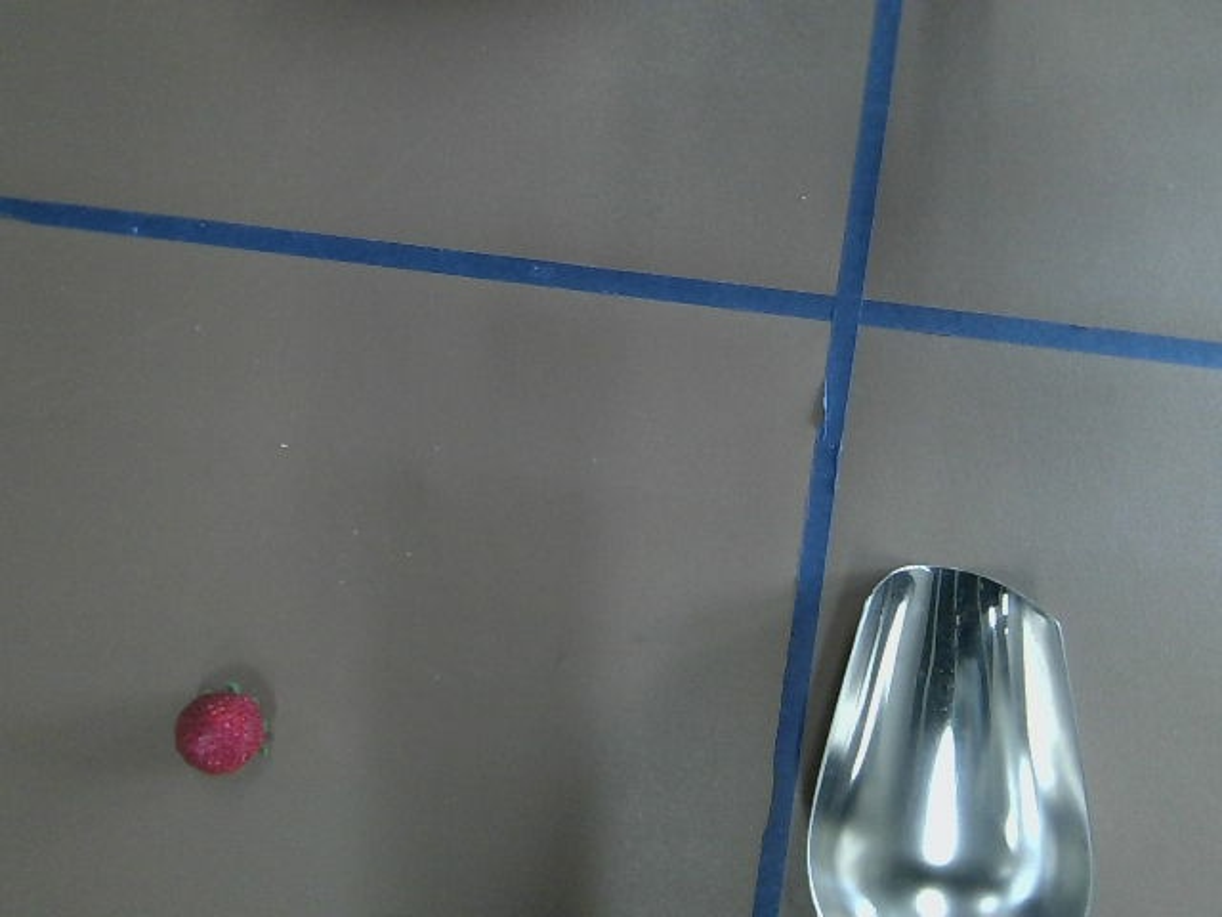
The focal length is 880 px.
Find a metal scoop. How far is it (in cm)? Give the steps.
Position in the image: (946, 747)
Endpoints: (825, 741), (1077, 741)
Apparent size = 1077 - 825 = 252 px
Physical size: about 9.3 cm
Distance = focal length * physical size / apparent size = 880 * 9.3 / 252 = 32.5 cm
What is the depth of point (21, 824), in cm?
35.7
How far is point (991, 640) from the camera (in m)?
0.33
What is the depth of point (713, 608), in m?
0.34
